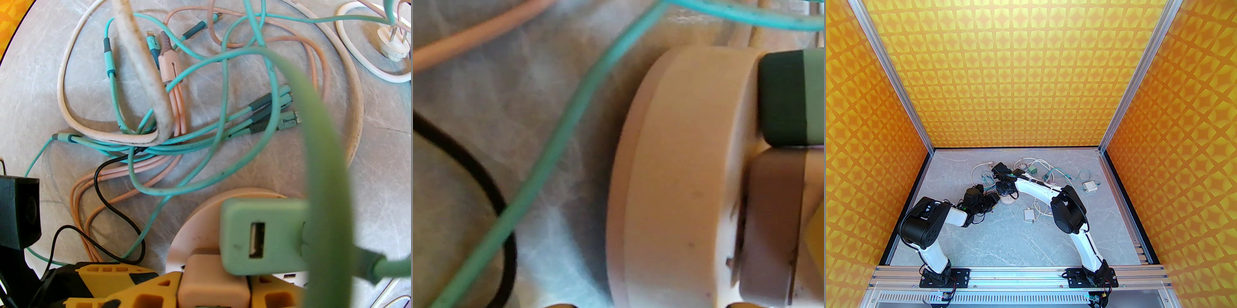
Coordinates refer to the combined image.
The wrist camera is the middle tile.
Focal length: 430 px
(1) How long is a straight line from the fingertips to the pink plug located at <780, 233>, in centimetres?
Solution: approx. 4.2 cm
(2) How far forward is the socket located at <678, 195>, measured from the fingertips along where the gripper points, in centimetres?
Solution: approx. 1.1 cm
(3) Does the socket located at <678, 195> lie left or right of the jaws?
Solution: right
